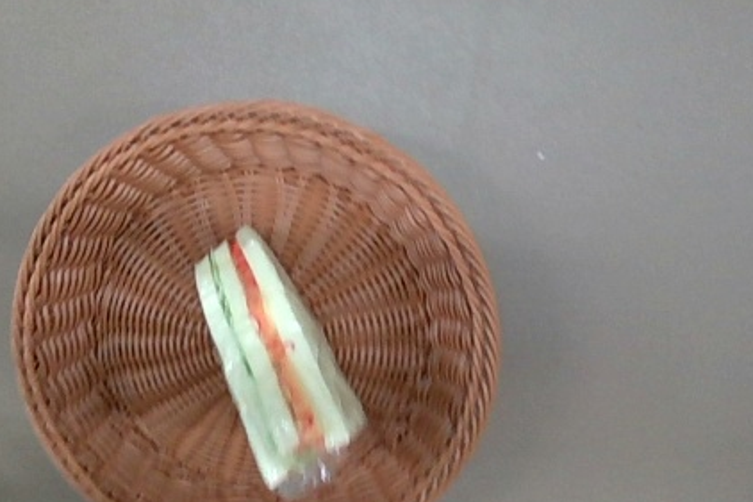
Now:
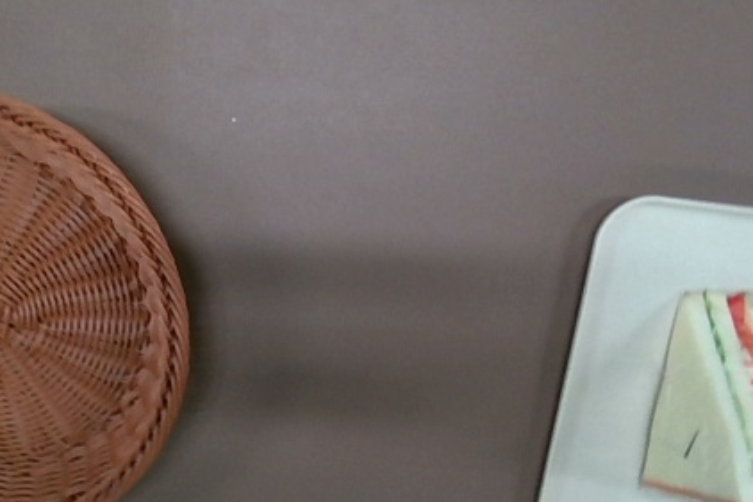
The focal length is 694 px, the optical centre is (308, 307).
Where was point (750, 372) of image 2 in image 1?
out of view
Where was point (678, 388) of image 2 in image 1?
out of view
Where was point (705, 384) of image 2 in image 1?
out of view
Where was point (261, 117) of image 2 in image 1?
[569, 155]
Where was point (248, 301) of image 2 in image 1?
[526, 339]
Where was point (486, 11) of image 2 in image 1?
out of view
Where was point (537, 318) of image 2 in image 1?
out of view
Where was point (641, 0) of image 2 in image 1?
out of view
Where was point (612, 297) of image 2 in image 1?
out of view
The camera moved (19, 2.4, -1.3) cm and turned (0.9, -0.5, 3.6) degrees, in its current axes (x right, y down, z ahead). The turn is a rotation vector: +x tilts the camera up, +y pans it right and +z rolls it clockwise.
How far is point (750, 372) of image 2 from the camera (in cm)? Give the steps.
Match in image 1: out of view, so can't triangulate
Depth by eye ≈ 42.1 cm
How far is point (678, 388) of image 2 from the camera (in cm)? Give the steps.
Match in image 1: out of view, so can't triangulate
Depth by eye ≈ 44.9 cm
